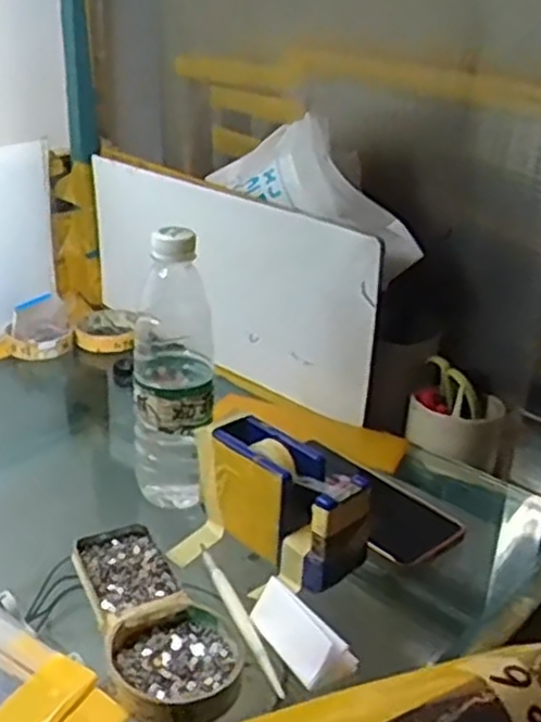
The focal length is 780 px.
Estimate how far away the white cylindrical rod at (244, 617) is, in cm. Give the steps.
Edges: (203, 550), (285, 698)
Real span ≈ 11.2 cm
Apparent span = √((285 − 203)² + (698 − 550)²) = 169 px
Distance = focal length × real span / apparent span = 780 × 11.2 / 169 = 51.7 cm
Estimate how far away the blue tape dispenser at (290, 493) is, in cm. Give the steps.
Edges: (213, 460), (367, 550)
Real span ≈ 13.1 cm
Apparent span = √((367 − 213)² + (550 − 460)²) = 178 px
Distance = focal length × real span / apparent span = 780 × 13.1 / 178 = 57.4 cm
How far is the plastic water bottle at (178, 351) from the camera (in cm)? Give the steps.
Edges: (175, 226), (173, 509)
Real span ≈ 22.2 cm
Apparent span = √((175 − 173)² + (509 − 226)²) = 283 px
Distance = focal length × real span / apparent span = 780 × 22.2 / 283 = 61.2 cm
